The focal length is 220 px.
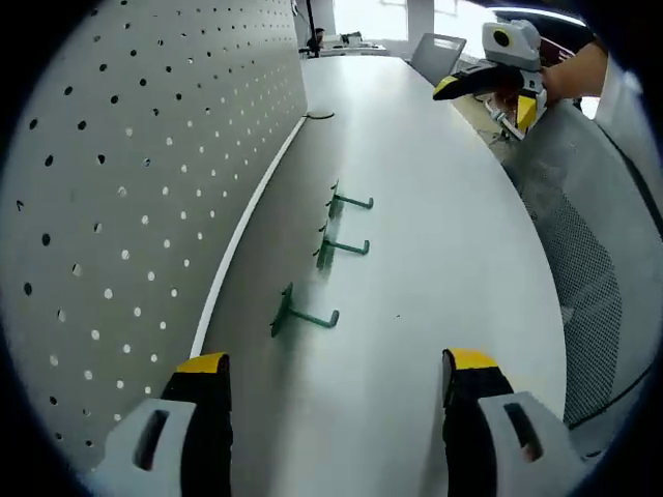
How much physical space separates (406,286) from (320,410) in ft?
0.386

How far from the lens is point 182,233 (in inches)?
5.32

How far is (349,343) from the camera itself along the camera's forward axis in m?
0.151

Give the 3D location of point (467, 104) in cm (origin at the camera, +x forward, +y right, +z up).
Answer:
(222.2, 197.5, 220.3)

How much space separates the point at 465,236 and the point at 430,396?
0.503 ft

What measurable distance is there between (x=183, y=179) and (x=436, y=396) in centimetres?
24.3

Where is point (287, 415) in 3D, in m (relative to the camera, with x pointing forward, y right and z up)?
(0.123, -0.033, -0.116)

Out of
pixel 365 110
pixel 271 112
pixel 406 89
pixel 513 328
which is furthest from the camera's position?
pixel 406 89

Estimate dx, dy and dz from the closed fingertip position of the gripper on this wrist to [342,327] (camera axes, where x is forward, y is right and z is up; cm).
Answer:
(3.4, 0.9, -0.6)

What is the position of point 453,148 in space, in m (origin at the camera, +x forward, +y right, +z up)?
(0.287, 0.192, 0.169)

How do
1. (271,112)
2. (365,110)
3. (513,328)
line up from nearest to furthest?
(513,328) → (271,112) → (365,110)

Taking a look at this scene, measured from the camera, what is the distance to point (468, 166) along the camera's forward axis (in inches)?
10.20

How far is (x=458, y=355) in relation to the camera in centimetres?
8.3

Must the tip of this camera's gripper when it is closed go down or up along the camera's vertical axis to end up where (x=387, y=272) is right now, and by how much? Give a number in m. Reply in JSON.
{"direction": "up", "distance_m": 0.034}

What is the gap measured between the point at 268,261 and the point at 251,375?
10.3 cm

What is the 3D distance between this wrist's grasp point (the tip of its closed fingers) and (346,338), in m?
0.034

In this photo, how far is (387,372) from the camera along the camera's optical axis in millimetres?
136

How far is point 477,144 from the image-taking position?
0.977 feet

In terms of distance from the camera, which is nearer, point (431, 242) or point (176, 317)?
point (176, 317)

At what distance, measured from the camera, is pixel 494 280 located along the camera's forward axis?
16.4 cm

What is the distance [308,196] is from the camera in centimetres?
24.1

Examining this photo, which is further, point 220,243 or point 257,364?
point 220,243

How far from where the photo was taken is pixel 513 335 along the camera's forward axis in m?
0.132

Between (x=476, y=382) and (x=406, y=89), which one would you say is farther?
(x=406, y=89)

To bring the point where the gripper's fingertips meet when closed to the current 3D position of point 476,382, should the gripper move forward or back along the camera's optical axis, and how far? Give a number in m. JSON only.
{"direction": "back", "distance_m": 0.064}

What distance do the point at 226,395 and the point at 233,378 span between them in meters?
0.081

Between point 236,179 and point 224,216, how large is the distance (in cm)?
4.2
